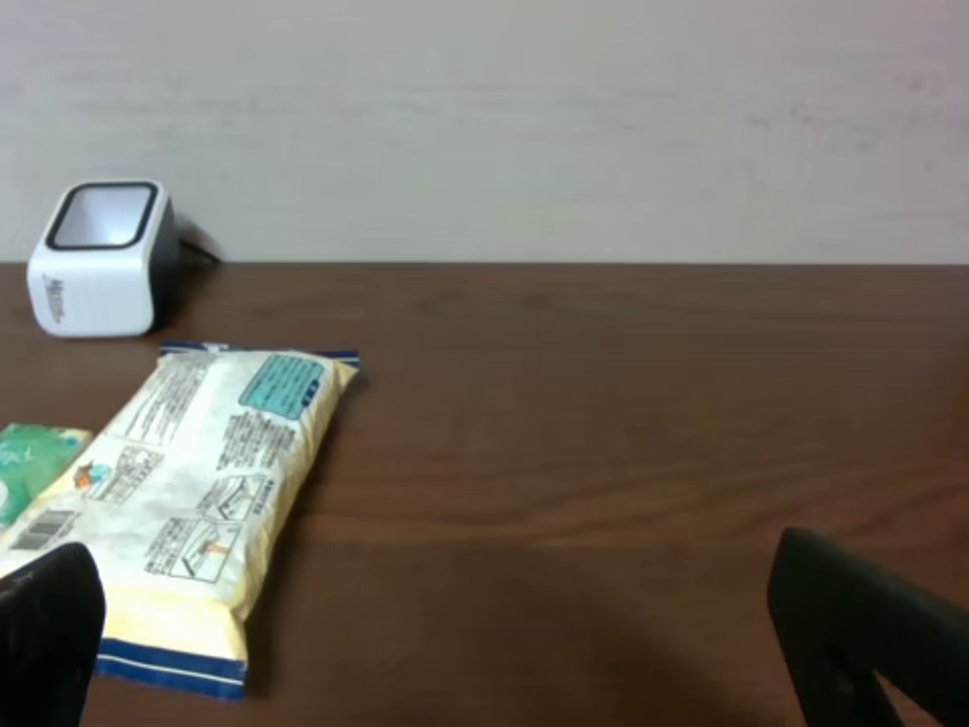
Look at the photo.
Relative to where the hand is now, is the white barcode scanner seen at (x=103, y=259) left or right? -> Left
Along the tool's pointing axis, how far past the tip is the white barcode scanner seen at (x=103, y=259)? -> 14.9 in
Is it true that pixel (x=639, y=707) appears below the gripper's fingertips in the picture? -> Yes
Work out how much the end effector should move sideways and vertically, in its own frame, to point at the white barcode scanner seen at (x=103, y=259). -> Left by 9.1 in / down by 2.2 in
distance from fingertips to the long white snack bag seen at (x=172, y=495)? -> 9.0 in
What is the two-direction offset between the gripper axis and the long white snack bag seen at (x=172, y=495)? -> Left by 4.5 in / down by 4.1 in
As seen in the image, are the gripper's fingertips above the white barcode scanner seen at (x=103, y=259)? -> No
